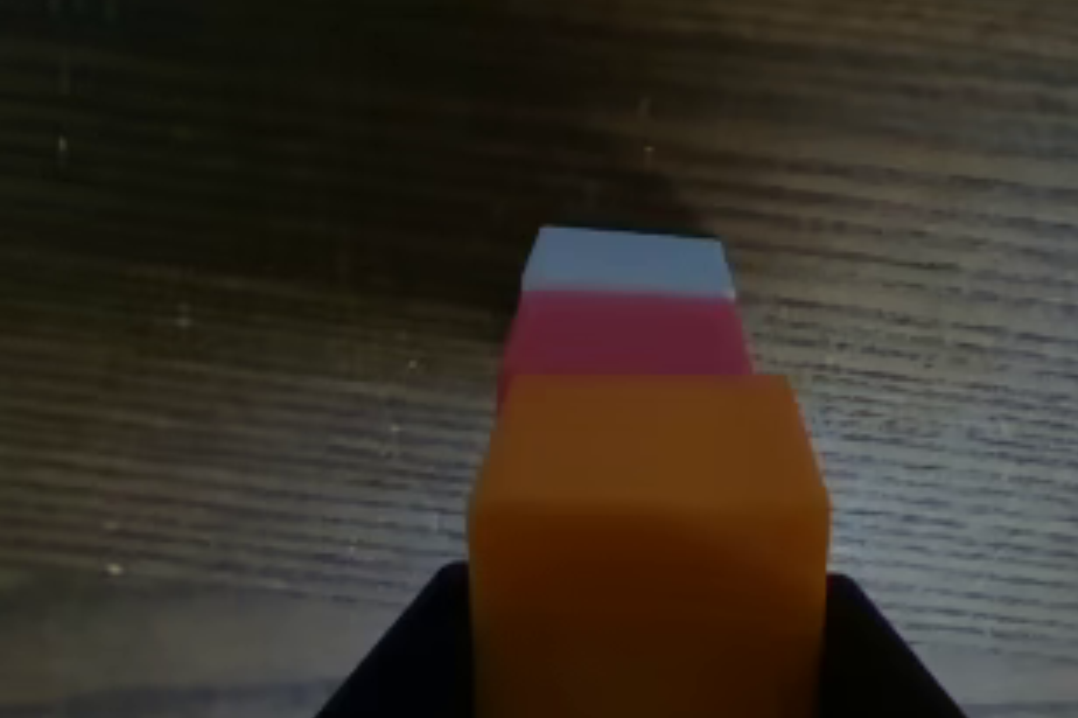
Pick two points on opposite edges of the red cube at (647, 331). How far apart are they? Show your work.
Actual span ≈ 2.7 cm
Edge pixels: (506, 347), (739, 321)
Span in the image = sqrt((739 - 506)^2 + (347 - 321)^2) = 234 px
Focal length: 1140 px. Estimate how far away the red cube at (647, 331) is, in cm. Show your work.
Distance = focal length * actual span / span in the image = 1140 * 2.7 / 234 = 13.2 cm
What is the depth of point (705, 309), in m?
0.131
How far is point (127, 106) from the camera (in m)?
0.157
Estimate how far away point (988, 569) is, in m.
0.172
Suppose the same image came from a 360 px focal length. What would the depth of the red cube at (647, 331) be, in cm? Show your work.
Distance = focal length * actual span / span in the image = 360 * 2.7 / 234 = 4.2 cm
